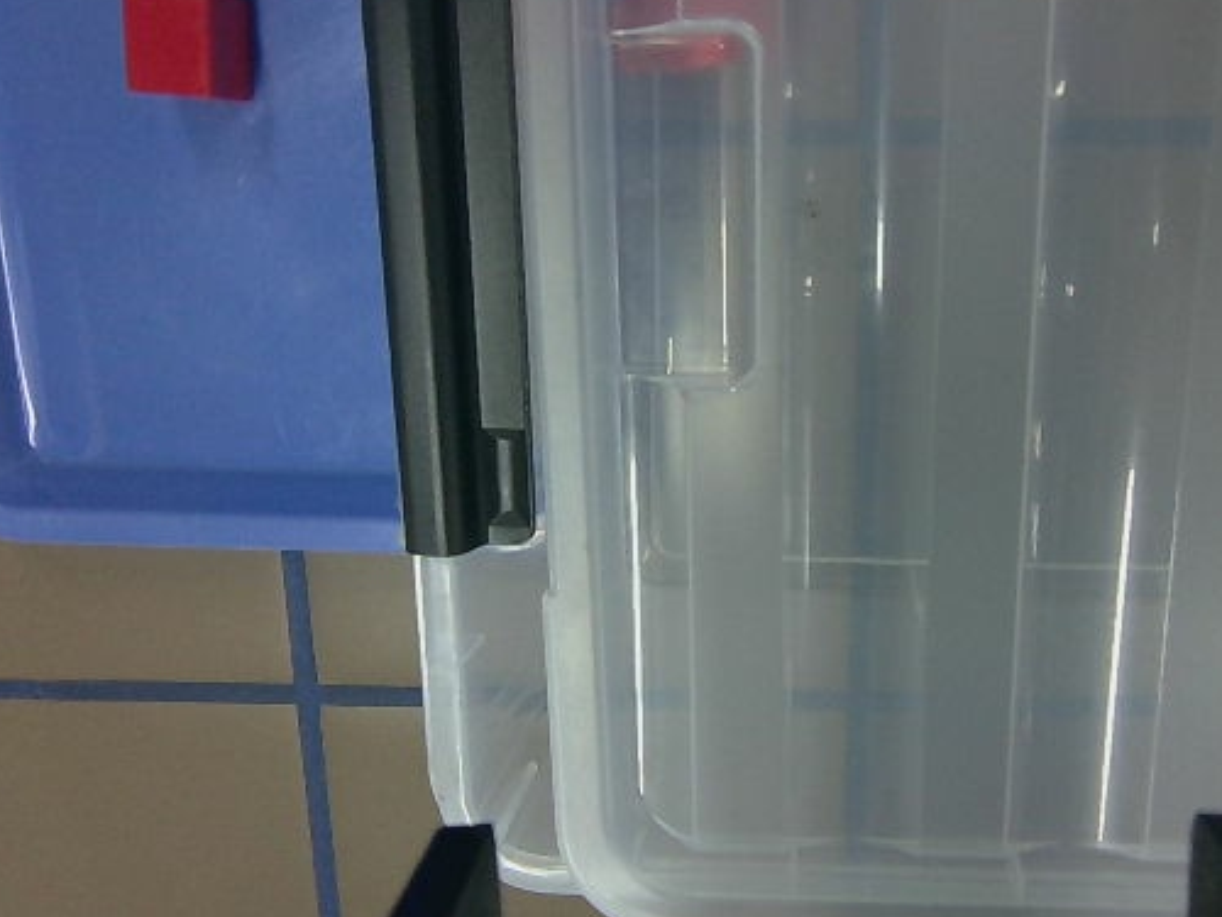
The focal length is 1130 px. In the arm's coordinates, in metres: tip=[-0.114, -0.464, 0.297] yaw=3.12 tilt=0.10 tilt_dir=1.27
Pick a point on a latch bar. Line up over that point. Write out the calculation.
Latch bar: pixel (441, 211)
Where the gripper would land: (806, 421)
Gap right in the image ≈ -0.088 m
Gap up in the image ≈ 0.087 m
Image right, in the arm's axes = (cos(yaw), sin(yaw)) = (cos(3.12), sin(3.12)) = (-1.000, 0.022)
Image up, in the arm's axes = (-sin(yaw), cos(yaw)) = (-0.022, -1.000)
Move = gap right × image right + gap up × image up = -0.088 × (-1.000, 0.022) + 0.087 × (-0.022, -1.000) = (0.086, -0.089) m
Target = tip + move = (-0.114, -0.464) + (0.086, -0.089) = (-0.028, -0.553) m
Length of the move = √(0.086² + (-0.089)²) = 0.124 m
Lined up already (within 0.02 m)? 0.124 ≥ 0.02, so no
